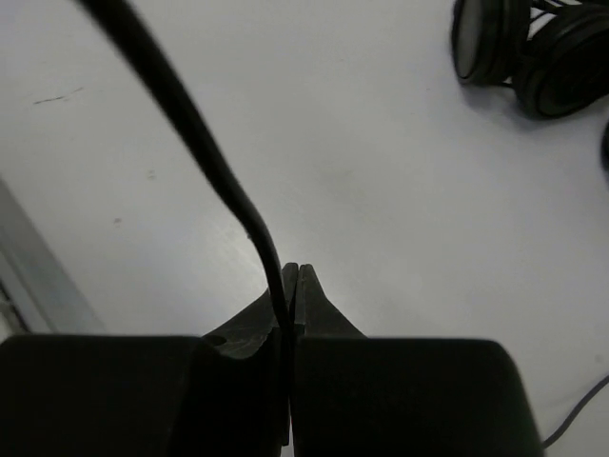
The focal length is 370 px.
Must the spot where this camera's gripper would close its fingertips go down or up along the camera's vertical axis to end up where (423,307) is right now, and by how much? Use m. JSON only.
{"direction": "down", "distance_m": 0.029}

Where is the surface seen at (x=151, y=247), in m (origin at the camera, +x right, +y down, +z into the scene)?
(-0.107, 0.014, 0.248)

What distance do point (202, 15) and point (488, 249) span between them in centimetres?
31.9

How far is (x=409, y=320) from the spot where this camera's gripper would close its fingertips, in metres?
0.101

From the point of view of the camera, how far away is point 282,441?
0.079 m

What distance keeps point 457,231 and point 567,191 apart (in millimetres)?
83

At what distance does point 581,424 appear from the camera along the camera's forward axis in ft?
0.630

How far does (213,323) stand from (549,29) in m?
0.276

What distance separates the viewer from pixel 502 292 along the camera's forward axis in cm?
22.3

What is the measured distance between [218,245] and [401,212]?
12.3 centimetres

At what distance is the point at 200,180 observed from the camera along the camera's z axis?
0.878ft

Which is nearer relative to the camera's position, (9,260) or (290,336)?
(290,336)

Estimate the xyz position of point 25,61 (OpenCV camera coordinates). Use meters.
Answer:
(-0.257, -0.146, 0.329)

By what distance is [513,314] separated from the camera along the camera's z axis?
0.712 ft

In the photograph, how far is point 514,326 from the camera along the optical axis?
21.4 centimetres

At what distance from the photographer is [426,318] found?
0.717 feet

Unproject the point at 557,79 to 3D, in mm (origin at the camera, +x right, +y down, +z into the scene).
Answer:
(156, -94, 237)

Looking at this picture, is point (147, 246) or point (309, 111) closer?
point (147, 246)

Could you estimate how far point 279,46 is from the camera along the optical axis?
12.64 inches

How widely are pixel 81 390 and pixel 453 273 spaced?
0.740 feet

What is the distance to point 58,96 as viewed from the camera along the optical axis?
0.310 m

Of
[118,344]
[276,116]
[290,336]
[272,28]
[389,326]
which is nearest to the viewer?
[118,344]

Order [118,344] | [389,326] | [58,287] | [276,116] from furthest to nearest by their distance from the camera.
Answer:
1. [276,116]
2. [58,287]
3. [389,326]
4. [118,344]

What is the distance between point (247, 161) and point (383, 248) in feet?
0.380

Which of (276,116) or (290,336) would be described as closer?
(290,336)

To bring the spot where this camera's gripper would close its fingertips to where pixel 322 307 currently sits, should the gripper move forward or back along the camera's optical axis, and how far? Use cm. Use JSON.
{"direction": "back", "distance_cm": 5.2}

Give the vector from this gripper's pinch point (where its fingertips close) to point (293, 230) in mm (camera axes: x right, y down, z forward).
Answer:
(-7, -16, 98)
